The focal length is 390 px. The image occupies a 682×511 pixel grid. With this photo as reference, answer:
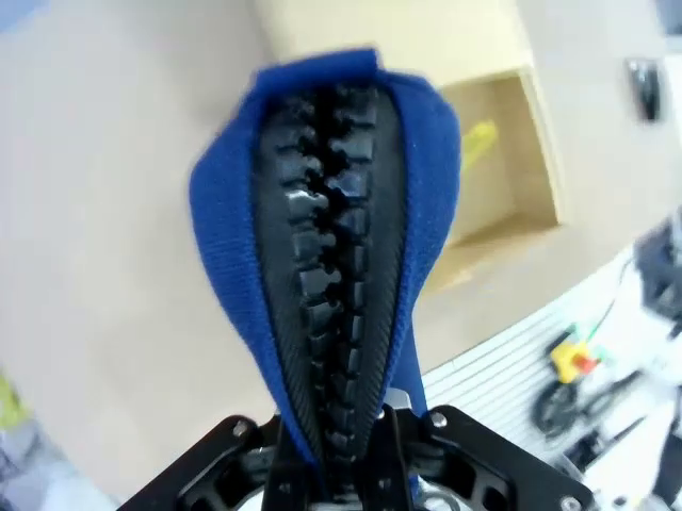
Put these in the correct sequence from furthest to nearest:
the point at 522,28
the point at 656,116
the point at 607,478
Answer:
the point at 607,478 > the point at 656,116 > the point at 522,28

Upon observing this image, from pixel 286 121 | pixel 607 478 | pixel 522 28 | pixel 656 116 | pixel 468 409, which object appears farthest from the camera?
pixel 607 478

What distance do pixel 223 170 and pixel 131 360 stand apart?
1.328 ft

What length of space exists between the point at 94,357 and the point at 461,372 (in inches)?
23.51

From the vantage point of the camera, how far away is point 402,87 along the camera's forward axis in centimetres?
7.6

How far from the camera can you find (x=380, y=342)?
0.078 meters

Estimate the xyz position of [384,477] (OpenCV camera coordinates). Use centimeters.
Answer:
(0.9, 4.8, 7.7)

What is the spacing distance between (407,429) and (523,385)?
757 mm

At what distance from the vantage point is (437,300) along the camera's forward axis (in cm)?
46.7

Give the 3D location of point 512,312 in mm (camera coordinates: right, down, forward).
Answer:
(238, 72, 503)

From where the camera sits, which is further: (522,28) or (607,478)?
(607,478)

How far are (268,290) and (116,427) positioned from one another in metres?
0.472

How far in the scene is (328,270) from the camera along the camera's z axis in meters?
0.077

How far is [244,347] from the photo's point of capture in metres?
0.420

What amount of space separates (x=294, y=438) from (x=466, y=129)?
1.398ft

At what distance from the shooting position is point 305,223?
0.074m

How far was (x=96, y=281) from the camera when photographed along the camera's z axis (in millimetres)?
360

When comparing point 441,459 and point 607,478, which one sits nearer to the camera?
point 441,459

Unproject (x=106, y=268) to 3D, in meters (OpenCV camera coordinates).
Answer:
(-0.253, 0.008, 0.361)

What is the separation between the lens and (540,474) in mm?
73

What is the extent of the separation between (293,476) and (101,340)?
397 mm

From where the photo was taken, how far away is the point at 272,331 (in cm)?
7.5

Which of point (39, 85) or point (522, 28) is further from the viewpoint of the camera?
point (522, 28)
